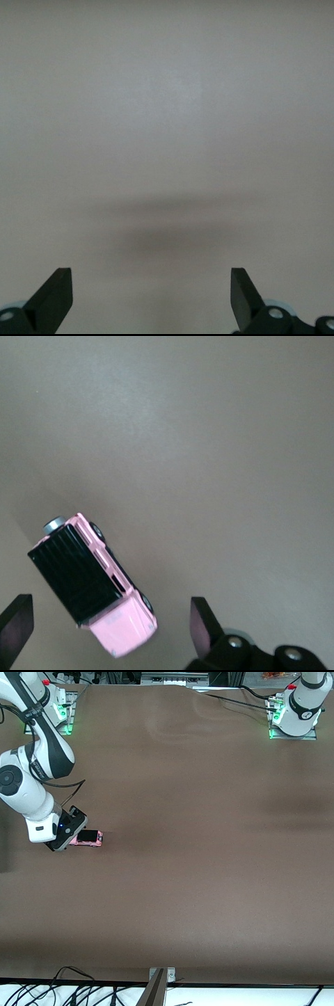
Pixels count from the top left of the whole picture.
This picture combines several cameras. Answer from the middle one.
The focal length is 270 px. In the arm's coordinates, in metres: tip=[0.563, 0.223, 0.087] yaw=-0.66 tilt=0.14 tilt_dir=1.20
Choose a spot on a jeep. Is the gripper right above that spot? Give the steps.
Jeep: pixel (94, 584)
Going straight down, the gripper lands at: (118, 585)
Gap right in the picture: about -0.017 m
Gap up in the picture: about 0.002 m
Picture right, in the arm's axes = (cos(yaw), sin(yaw)) = (cos(-0.66), sin(-0.66)) = (0.790, -0.613)
Picture up, in the arm's axes = (-sin(yaw), cos(yaw)) = (0.613, 0.790)
Move = gap right * picture right + gap up * picture up = -0.017 * (0.790, -0.613) + 0.002 * (0.613, 0.790) = (-0.012, 0.012) m
Goal = tip + move = (0.563, 0.223) + (-0.012, 0.012) = (0.551, 0.235) m
Distance to move = sqrt((-0.012)^2 + 0.012^2) = 0.017 m
Lined up (within 0.02 m)? 0.017 < 0.02, so yes
